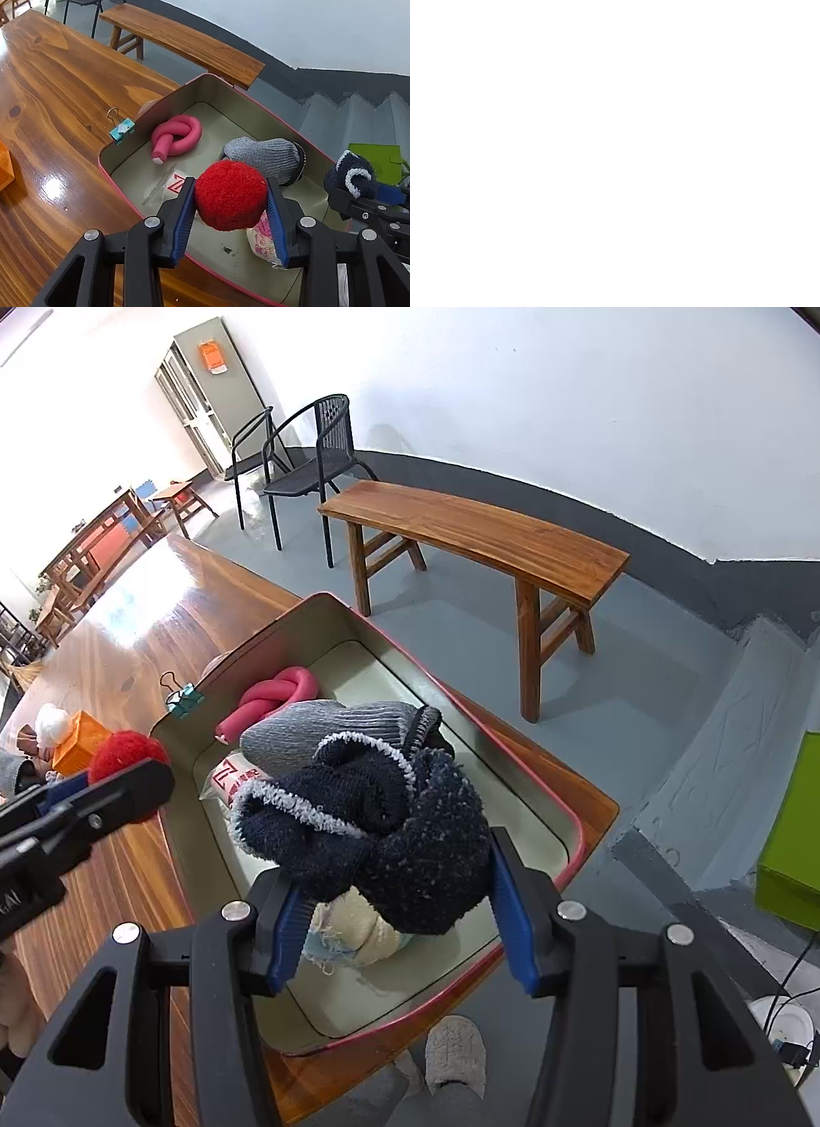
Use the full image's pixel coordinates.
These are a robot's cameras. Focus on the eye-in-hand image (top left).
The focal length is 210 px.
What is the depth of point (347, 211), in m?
0.127
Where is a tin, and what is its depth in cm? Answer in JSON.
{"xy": [172, 97], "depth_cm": 22.5}
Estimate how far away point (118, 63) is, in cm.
30.6
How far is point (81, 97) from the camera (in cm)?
24.8
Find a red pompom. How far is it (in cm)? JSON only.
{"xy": [229, 195], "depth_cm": 9.7}
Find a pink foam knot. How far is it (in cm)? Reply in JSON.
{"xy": [176, 137], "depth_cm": 24.5}
